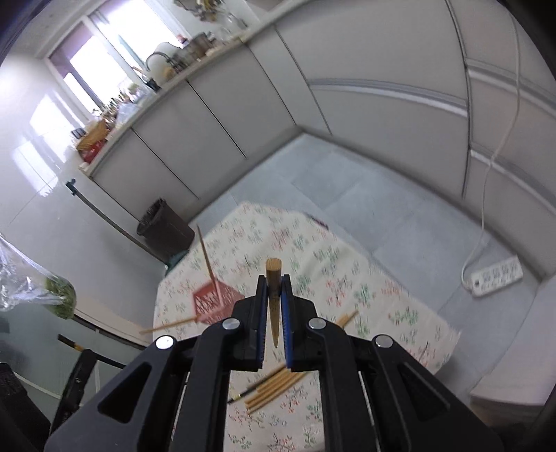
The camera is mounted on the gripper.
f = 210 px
The distance from point (394, 151) to the light wooden chopstick near (274, 278) is 0.802 meters.
Seen from the camera, the light wooden chopstick near (274, 278) lies at a depth of 0.107 meters.
Point (343, 322) lies at a distance from point (220, 115) of about 1.207 meters.
From the viewpoint of this photo, point (97, 232) is 0.788 meters away.
